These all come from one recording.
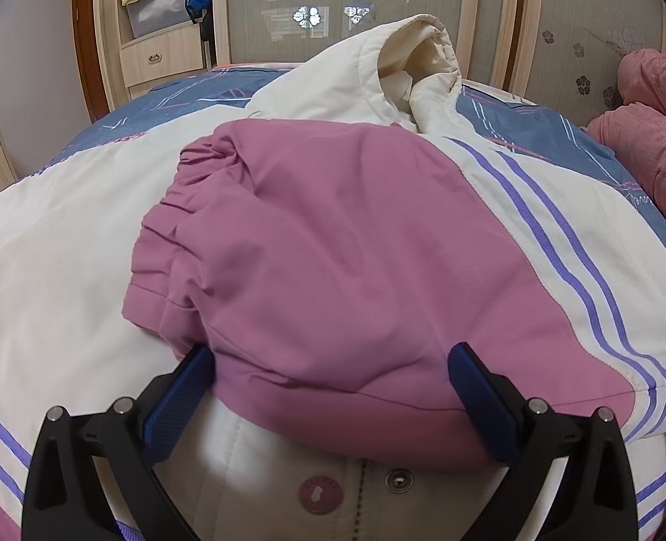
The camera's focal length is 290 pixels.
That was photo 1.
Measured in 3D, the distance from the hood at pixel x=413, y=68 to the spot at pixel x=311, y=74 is 24.2 cm.
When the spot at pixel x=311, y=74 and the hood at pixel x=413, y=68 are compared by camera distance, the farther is the hood at pixel x=413, y=68.
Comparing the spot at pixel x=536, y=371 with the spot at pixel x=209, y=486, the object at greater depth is the spot at pixel x=536, y=371.
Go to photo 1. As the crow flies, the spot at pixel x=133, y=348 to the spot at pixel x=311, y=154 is 11.6 cm.
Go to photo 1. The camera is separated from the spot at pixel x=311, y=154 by 12.2 cm.
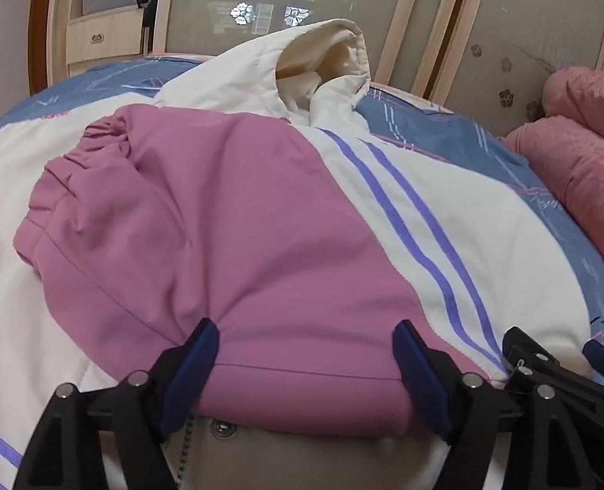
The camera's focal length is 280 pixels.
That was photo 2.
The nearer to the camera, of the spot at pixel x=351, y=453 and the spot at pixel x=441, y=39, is the spot at pixel x=351, y=453.
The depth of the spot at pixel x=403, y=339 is 9.9 cm.
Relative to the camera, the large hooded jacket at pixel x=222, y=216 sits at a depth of 12.8 cm.
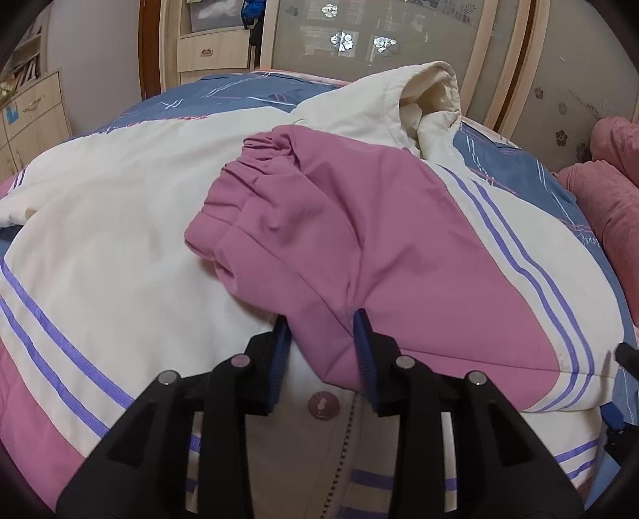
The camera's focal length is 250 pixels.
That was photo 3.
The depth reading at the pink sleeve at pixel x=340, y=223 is 13.0 cm.
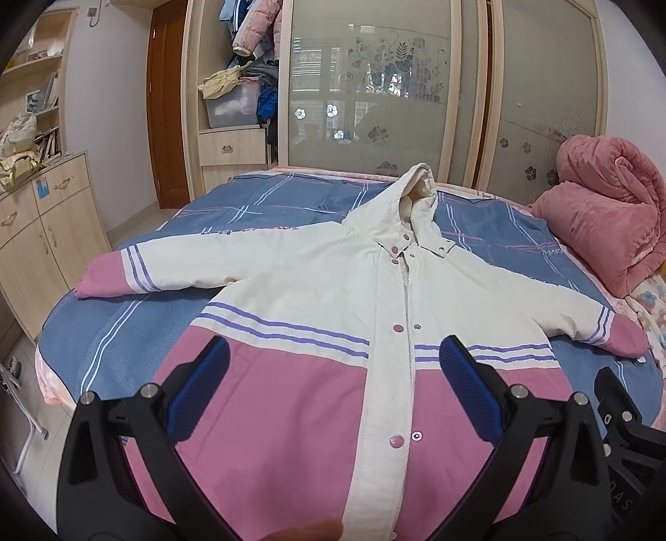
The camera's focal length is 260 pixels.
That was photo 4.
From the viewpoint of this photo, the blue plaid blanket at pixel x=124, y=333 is 27.8 cm away.
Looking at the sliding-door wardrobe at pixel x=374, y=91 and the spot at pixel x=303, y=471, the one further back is the sliding-door wardrobe at pixel x=374, y=91.
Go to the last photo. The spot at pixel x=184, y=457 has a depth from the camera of 16.3 cm.
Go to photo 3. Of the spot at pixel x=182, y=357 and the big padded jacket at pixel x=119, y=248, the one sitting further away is the big padded jacket at pixel x=119, y=248.
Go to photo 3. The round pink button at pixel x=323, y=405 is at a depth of 9.8 cm.
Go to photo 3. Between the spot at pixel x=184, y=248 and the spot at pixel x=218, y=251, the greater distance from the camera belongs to the spot at pixel x=184, y=248.
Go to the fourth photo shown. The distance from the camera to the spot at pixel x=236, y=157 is 123.9 cm.
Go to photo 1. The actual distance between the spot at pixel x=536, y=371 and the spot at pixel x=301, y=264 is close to 10.7 cm.
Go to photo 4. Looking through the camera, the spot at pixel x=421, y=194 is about 69.7 cm away.
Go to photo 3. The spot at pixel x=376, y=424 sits 9.4 cm from the camera.
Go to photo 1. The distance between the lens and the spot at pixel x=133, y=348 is 9.4 cm.
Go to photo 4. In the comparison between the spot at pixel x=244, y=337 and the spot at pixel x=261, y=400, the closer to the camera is the spot at pixel x=261, y=400.
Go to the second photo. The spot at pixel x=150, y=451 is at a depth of 4.4 cm.
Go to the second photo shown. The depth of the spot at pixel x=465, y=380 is 6.8 cm.
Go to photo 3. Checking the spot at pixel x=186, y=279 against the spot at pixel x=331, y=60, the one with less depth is the spot at pixel x=186, y=279.
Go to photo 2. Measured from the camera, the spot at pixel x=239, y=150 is 14.8 cm away.
